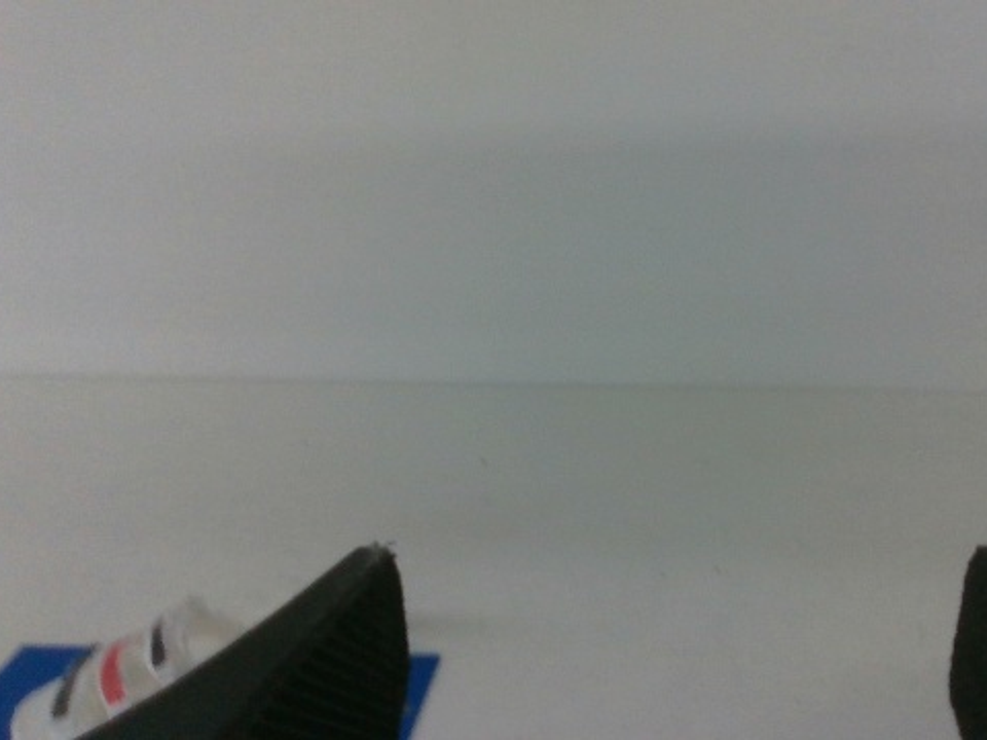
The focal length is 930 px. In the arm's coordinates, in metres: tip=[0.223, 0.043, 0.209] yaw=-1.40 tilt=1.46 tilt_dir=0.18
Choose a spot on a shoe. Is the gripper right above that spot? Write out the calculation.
Shoe: pixel (126, 673)
Where the gripper would land: below the picture
Offset right in the picture ~ -0.225 m
Offset up in the picture ~ 0.202 m
Picture right, in the arm's axes = (cos(yaw), sin(yaw)) = (cos(-1.40), sin(-1.40)) = (0.170, -0.985)
Picture up, in the arm's axes = (-sin(yaw), cos(yaw)) = (0.985, 0.170)
Move = offset right * picture right + offset up * picture up = -0.225 * (0.170, -0.985) + 0.202 * (0.985, 0.170) = (0.161, 0.256) m
Target = tip + move = (0.223, 0.043) + (0.161, 0.256) = (0.384, 0.299) m
Distance to move = sqrt(0.161**2 + 0.256**2) = 0.302 m
Lined up (within 0.02 m)? 0.302 >= 0.02, so no
